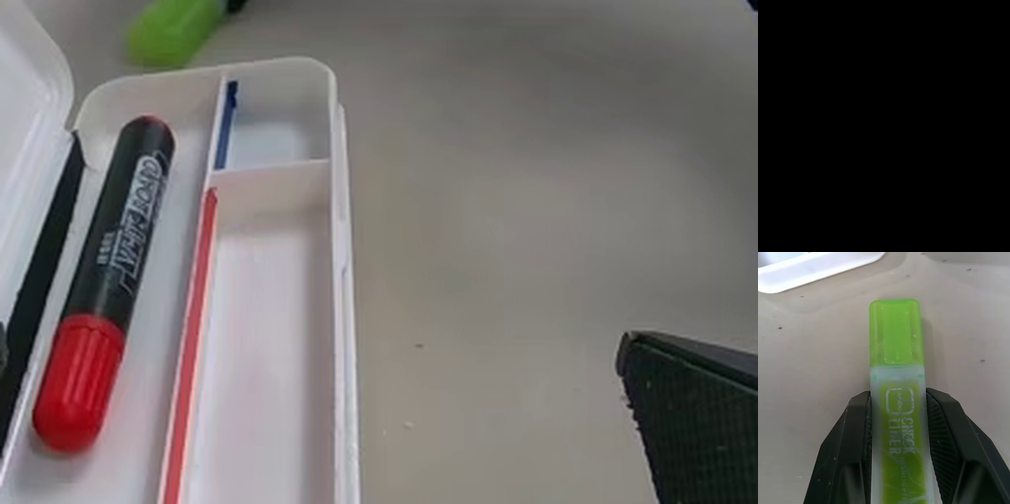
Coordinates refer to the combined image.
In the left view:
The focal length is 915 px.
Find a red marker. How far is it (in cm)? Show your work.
Location: (100, 286)
Edges: (75, 277), (137, 294)
Apparent span = √((137 - 75)² + (294 - 277)²) = 64 px
True span ≈ 1.5 cm
Distance = focal length · true span / apparent span = 915 · 1.5 / 64 = 21.4 cm
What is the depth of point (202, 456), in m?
0.194
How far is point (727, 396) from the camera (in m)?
0.081
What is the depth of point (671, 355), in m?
0.093
